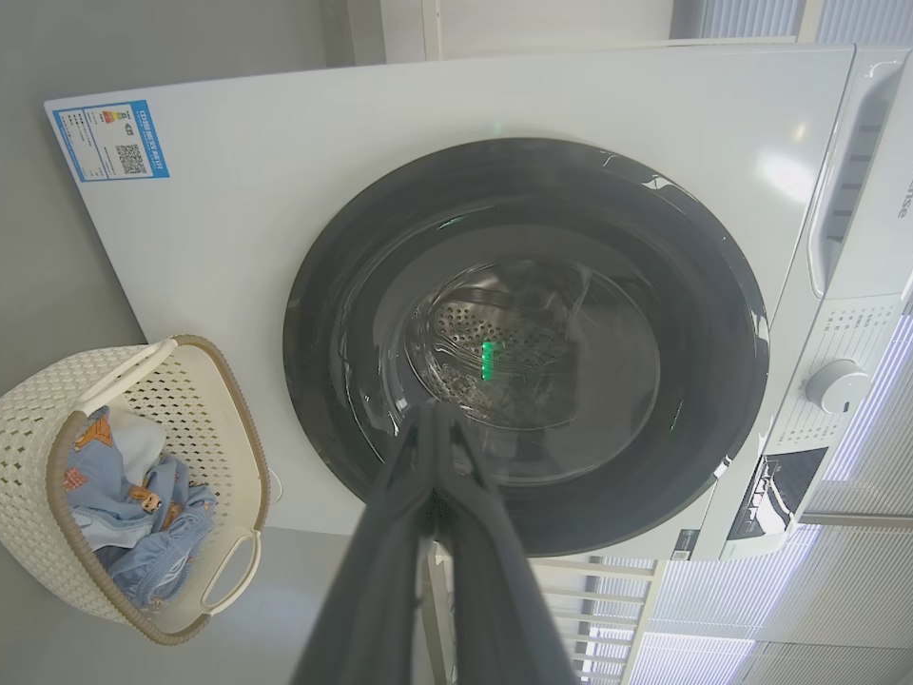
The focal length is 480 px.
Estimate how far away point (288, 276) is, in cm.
46.8
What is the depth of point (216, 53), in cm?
69.1
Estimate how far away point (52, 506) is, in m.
0.33
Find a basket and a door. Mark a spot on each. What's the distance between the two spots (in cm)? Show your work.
Basket: at (11, 428), depth ≈ 36.3 cm
Door: at (315, 334), depth ≈ 46.7 cm
Gap across the image ≈ 22.8 cm
Depth gap = 46.7 − 36.3 = 10.4 cm
Total distance = √(gap across the image² + depth gap²) = √(22.8² + 10.4²) = 25.1 cm
